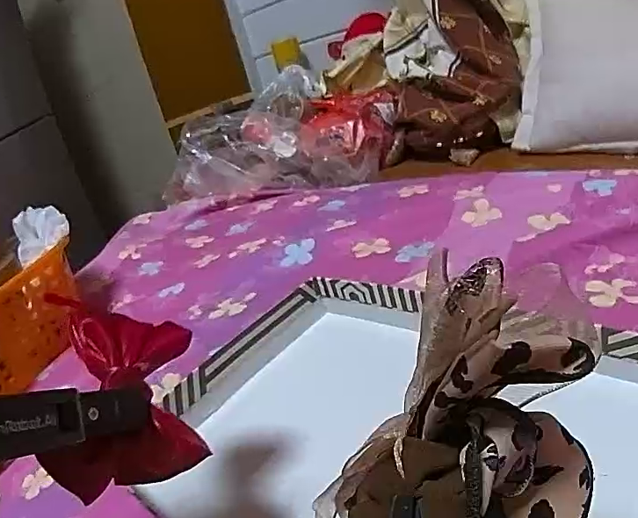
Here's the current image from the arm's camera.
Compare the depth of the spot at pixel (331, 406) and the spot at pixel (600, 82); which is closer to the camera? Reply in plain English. Between the spot at pixel (331, 406) and the spot at pixel (600, 82), the one closer to the camera is the spot at pixel (331, 406).
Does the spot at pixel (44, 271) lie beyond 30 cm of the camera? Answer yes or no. yes
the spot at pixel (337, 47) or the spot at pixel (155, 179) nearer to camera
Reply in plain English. Of the spot at pixel (337, 47) and the spot at pixel (155, 179), nearest the camera position is the spot at pixel (337, 47).
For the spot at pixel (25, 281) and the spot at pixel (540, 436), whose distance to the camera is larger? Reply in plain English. In this photo, of the spot at pixel (25, 281) and the spot at pixel (540, 436), the more distant one is the spot at pixel (25, 281).
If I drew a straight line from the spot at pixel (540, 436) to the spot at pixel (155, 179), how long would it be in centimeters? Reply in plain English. The segment joining the spot at pixel (540, 436) and the spot at pixel (155, 179) has a length of 171.2 cm.
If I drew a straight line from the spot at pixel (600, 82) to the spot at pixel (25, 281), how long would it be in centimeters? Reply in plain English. distance from the spot at pixel (600, 82) to the spot at pixel (25, 281) is roughly 85.6 cm
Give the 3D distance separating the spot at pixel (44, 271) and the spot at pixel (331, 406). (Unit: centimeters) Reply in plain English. The estimated distance from the spot at pixel (331, 406) to the spot at pixel (44, 271) is 43.6 cm.
